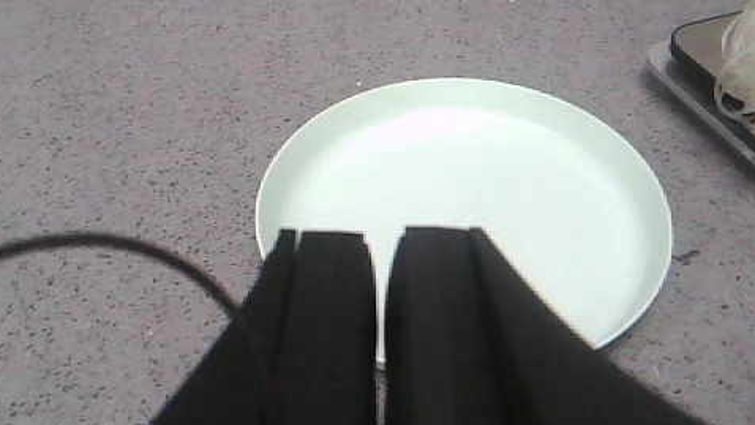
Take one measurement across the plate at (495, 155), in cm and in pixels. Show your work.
True size: about 18.1 cm
Edges: (266, 175), (670, 231)
Size in pixels = sqrt((670 - 266)^2 + (231 - 175)^2) = 408 px
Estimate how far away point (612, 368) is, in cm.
7.8
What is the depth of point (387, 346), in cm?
10.0
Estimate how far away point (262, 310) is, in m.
0.092
